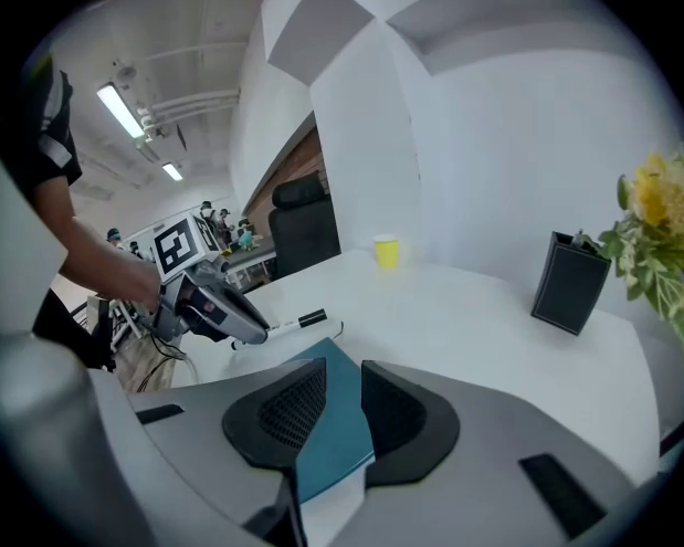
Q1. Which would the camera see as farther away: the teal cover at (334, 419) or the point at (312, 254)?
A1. I'd go with the point at (312, 254).

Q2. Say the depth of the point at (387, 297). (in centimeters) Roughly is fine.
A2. I'd say 31cm.

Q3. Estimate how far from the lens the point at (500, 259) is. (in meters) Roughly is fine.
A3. Close to 0.39m.

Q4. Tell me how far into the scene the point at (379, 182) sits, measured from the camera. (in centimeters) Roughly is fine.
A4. Its depth is about 45cm.

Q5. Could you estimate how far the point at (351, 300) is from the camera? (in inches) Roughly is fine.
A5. 13in from the camera.

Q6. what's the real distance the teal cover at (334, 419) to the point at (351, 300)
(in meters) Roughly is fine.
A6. Straight line: 0.22m.

